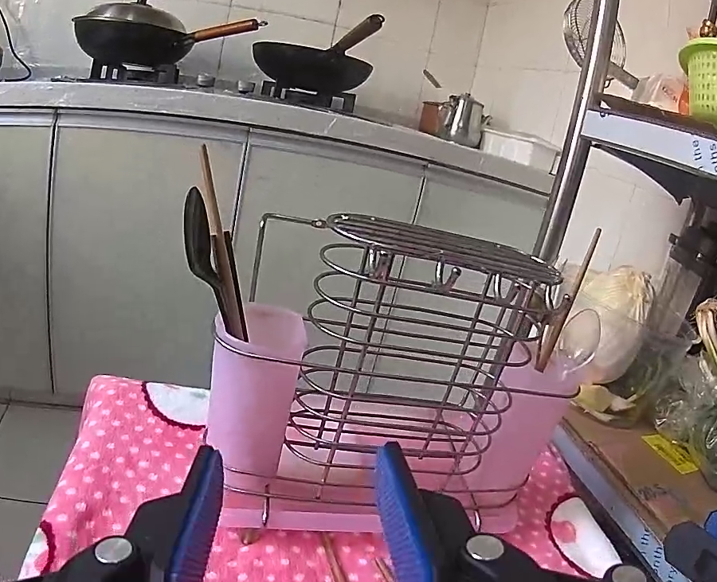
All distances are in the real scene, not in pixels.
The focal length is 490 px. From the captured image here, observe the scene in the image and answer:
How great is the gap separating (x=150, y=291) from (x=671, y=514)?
3.301 feet

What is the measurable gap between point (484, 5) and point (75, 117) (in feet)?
4.603

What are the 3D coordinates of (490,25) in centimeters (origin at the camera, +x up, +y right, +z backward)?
(93.4, 48.1, -150.1)

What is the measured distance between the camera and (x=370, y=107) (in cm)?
153.9

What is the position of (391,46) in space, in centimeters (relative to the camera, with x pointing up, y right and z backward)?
(80.8, 12.6, -148.0)

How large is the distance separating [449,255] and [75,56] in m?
1.441

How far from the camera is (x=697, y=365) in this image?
0.557m

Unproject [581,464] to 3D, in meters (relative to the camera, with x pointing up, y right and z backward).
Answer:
(-0.206, 0.282, -0.535)

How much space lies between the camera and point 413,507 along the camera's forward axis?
0.301ft

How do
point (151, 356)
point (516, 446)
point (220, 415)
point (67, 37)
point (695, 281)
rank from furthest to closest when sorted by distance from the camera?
point (67, 37) > point (151, 356) > point (695, 281) > point (516, 446) > point (220, 415)

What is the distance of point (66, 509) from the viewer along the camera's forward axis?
289 mm

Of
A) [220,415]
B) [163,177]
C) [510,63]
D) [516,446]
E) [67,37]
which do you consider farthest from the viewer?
[510,63]

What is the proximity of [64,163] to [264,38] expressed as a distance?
80.3cm

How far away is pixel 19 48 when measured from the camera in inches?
43.08

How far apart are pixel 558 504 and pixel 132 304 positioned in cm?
90.5

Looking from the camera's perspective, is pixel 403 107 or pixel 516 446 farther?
pixel 403 107

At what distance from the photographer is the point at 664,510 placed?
16.64 inches

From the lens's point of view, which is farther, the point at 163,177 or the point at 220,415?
the point at 163,177

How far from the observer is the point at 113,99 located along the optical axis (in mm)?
806

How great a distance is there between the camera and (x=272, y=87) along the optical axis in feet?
3.973

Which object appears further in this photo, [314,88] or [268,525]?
[314,88]

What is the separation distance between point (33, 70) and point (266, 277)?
3.310ft

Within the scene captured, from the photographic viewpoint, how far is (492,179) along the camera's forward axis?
1132 mm
